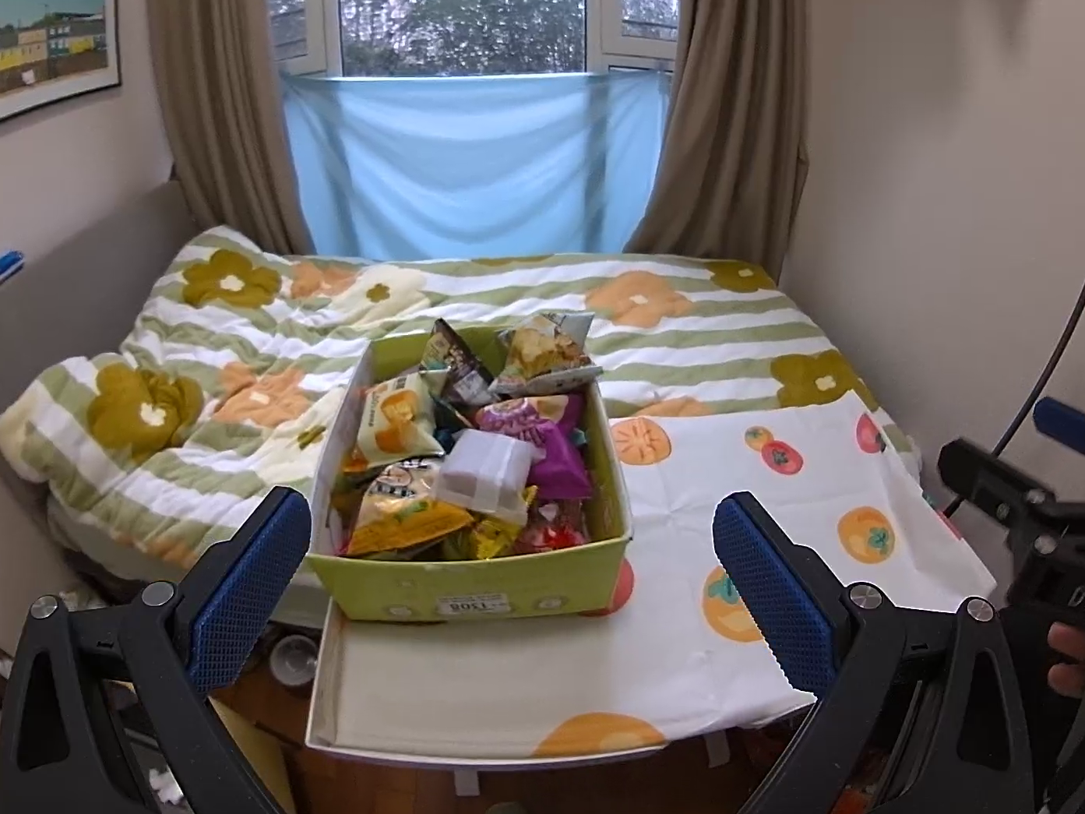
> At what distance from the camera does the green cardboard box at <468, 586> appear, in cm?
Close to 32.2 cm.
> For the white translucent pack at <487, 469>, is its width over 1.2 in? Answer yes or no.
Yes
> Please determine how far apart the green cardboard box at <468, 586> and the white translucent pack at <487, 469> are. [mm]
Looks like 90 mm.
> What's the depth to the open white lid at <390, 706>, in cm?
The camera is 29.1 cm from the open white lid at <390, 706>.
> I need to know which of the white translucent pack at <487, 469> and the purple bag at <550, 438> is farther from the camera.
The farther one is the purple bag.
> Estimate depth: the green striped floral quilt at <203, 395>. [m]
Approximately 0.856 m.
